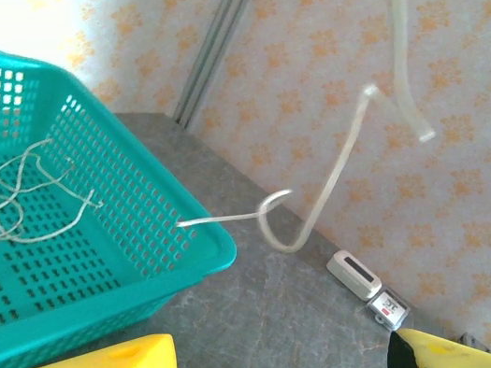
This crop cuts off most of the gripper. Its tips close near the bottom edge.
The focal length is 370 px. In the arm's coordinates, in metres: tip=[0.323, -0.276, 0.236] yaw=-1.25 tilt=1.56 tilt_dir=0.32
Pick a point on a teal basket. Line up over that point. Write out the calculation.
Teal basket: at (122, 289)
Spot straight below the gripper: below the picture
Error right in the picture ≈ -0.053 m
Error up in the picture ≈ 0.116 m
Picture right, in the arm's axes = (cos(yaw), sin(yaw)) = (cos(-1.25), sin(-1.25)) = (0.315, -0.949)
Picture up, in the arm's axes = (-sin(yaw), cos(yaw)) = (0.949, 0.315)
Move = error right × picture right + error up × picture up = -0.053 × (0.315, -0.949) + 0.116 × (0.949, 0.315) = (0.093, 0.087) m
Goal = tip + move = (0.323, -0.276) + (0.093, 0.087) = (0.416, -0.189) m
Length of the move = √(0.093² + 0.087²) = 0.127 m
Lined up already (within 0.02 m)? 0.127 ≥ 0.02, so no
